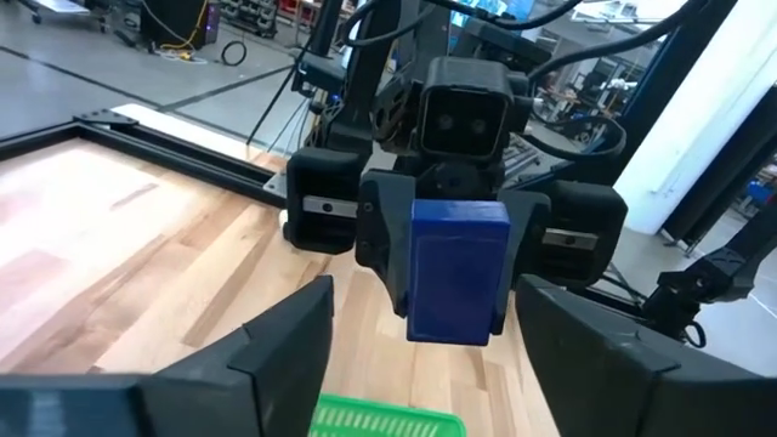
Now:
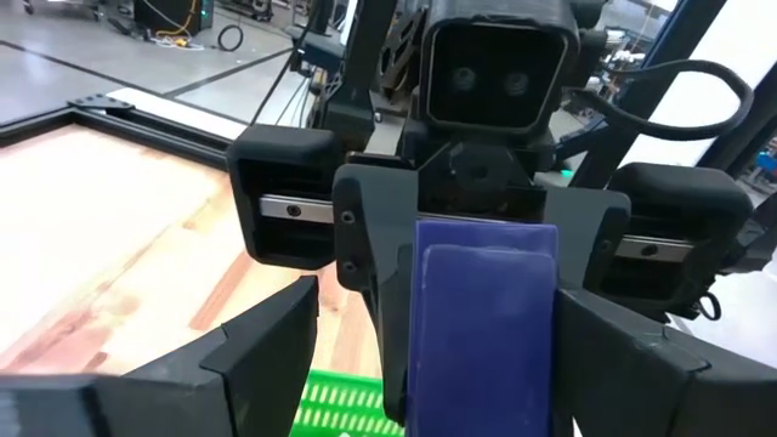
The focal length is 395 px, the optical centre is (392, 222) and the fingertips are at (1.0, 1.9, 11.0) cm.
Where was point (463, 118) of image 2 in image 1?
[445, 148]
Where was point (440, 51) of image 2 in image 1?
[431, 105]
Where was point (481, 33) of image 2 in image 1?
[455, 95]
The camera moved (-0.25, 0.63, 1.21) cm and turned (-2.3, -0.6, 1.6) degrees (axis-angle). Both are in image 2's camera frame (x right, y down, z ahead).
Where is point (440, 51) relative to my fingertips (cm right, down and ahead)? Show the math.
Match in image 1: (431, 105)
Lens distortion: small
Without the rotation = (431, 105) rotated by (2.3, 0.6, -1.6) degrees = (432, 86)
Disparity in y = 86 − 51 = 35 px
Pixels from centre = 86 − 222 = -136 px
Depth = (focal length × move down − pixels from centre × move ahead) / disparity = (395 × 0.63 − (-136) × 1.21) / 35 = (248.85 − (-164.56)) / 35 = 413.41 / 35 = 11.8 cm
Right of the camera = (x − centre x) × depth / focal length = (440 − 392) × 11.8 / 395 = 1.4 cm
Down from the camera = (y − centre y) × depth / focal length = (51 − 222) × 11.8 / 395 = -5.1 cm
From the fingertips = (right, down, depth) − fingertips = (1.4, -5.1, 11.8) − (1.0, 1.9, 11.0) = (0.4, -7.0, 0.8) cm
Between the fingers? no
